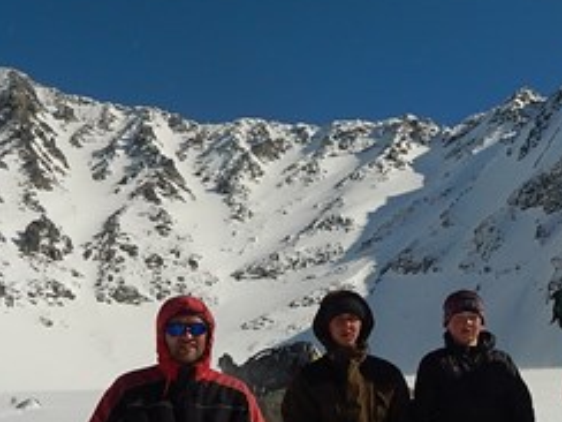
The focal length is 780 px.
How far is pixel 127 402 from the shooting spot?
3.79 m

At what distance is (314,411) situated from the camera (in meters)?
4.36

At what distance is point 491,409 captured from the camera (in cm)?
429

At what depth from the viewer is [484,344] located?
4.49 metres

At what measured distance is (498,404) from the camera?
4300 mm

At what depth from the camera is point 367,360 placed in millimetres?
4461

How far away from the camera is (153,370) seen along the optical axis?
3885mm

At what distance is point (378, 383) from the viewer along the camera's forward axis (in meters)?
4.40

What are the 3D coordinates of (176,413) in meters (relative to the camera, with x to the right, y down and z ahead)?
(-0.48, 0.96, 3.77)

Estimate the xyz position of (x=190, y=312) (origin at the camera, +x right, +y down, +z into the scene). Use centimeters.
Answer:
(-43, 51, 399)

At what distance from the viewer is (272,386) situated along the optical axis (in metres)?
13.1
